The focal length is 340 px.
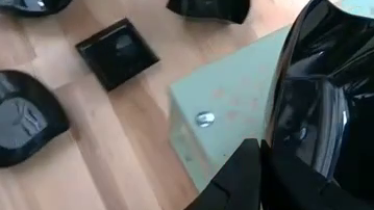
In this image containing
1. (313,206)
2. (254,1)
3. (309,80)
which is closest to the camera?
(313,206)

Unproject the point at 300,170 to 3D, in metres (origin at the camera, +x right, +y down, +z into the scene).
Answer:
(0.027, 0.016, 0.078)

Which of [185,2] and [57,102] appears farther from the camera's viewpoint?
[185,2]

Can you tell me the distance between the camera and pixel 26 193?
0.326 meters

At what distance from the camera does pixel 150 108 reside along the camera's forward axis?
0.354 meters

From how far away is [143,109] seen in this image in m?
0.354

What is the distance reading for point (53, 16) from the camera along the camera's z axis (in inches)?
15.11

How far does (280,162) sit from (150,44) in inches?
12.25

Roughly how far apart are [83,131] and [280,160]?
28.9cm

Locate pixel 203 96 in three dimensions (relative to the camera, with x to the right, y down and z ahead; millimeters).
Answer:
(11, -5, 199)

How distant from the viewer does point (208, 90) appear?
20.0 cm

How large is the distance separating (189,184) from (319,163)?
9.45 inches

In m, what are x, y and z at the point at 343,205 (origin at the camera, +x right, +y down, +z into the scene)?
(0.029, 0.019, 0.061)

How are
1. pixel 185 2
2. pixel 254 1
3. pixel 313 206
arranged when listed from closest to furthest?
pixel 313 206, pixel 185 2, pixel 254 1

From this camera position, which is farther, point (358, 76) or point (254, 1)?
point (254, 1)

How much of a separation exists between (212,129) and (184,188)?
155 millimetres

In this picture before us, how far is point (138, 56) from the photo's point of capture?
14.17 inches

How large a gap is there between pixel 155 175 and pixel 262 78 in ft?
0.567

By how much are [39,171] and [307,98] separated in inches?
11.48

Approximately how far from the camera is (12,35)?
375 millimetres

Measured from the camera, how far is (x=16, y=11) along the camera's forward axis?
367 millimetres

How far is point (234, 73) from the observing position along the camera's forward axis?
204mm

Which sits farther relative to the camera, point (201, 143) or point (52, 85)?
point (52, 85)
